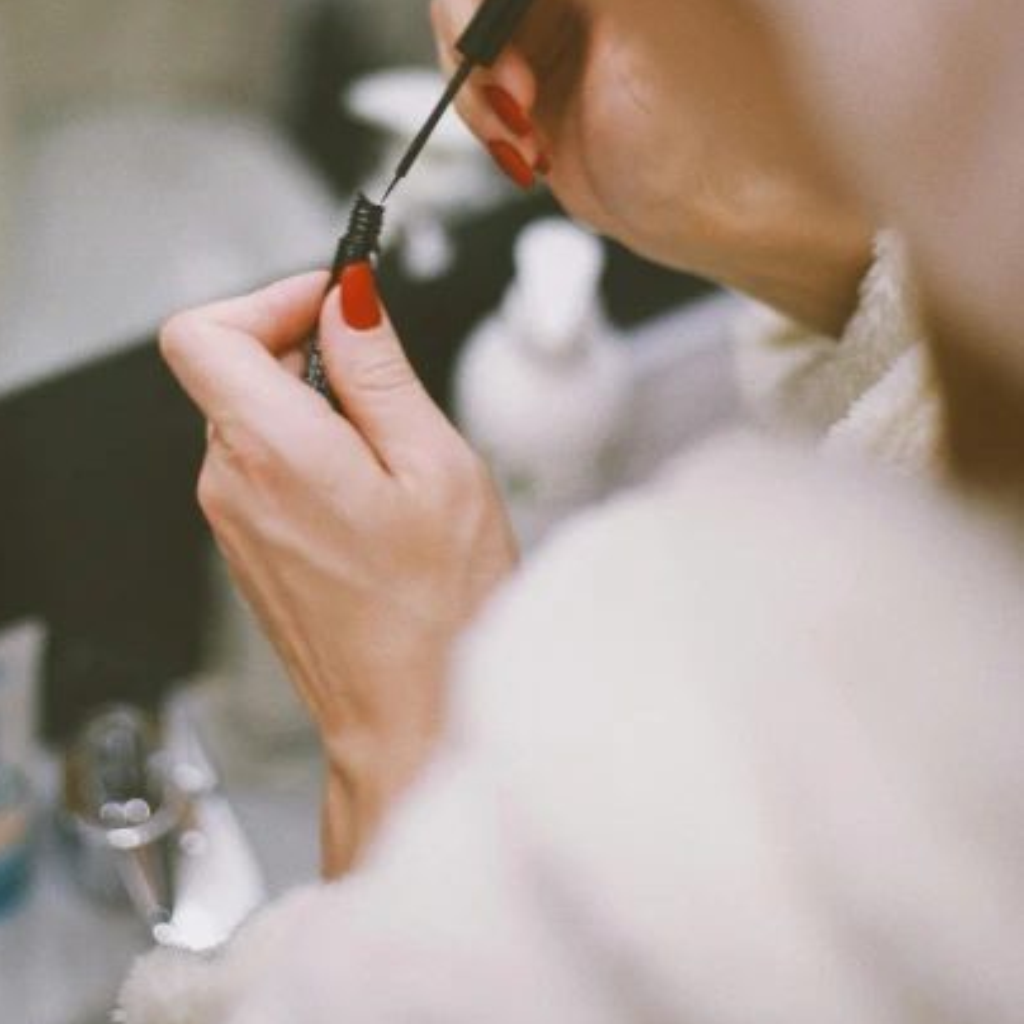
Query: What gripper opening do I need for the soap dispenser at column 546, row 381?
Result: Approx. 7.9 cm.
